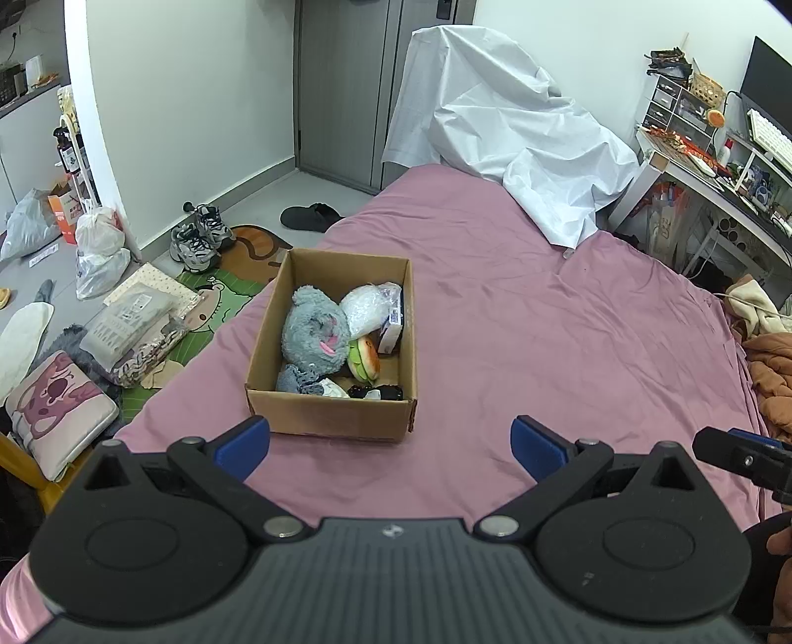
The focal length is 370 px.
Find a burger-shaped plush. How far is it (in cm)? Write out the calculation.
Position in the image: (365, 359)
Opposite edges: (354, 340), (371, 384)
Span in the image = √((371 − 354)² + (384 − 340)²) = 47 px
Real span ≈ 5.3 cm
Distance from the camera = focal length × real span ÷ span in the image = 370 × 5.3 ÷ 47 = 41.7 cm
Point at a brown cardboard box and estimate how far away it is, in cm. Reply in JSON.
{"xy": [327, 414], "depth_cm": 33.3}
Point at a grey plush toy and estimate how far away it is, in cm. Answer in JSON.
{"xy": [315, 330], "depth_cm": 40.8}
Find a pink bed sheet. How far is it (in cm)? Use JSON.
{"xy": [545, 337], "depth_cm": 49.5}
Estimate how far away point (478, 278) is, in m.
0.57
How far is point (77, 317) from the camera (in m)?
0.97
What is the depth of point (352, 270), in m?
0.46
